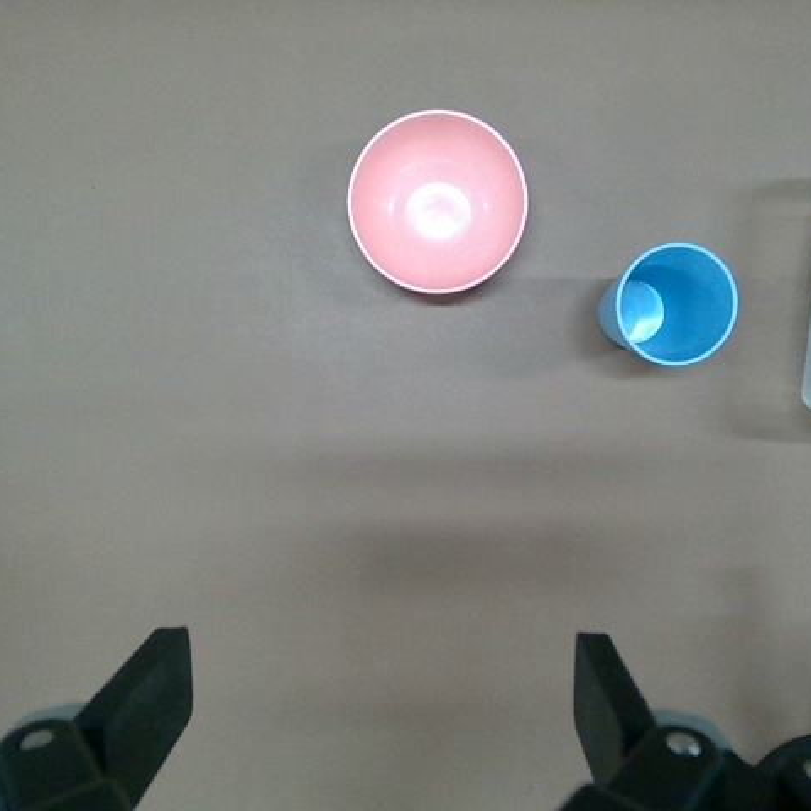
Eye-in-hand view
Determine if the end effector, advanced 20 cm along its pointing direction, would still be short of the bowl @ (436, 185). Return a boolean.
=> true
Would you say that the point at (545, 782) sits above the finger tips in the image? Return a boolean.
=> false
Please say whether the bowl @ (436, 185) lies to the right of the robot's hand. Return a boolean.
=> true
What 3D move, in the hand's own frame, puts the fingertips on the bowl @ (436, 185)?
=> right: 1.8 cm, up: 19.7 cm, forward: 39.0 cm
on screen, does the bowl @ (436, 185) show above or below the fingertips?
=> above
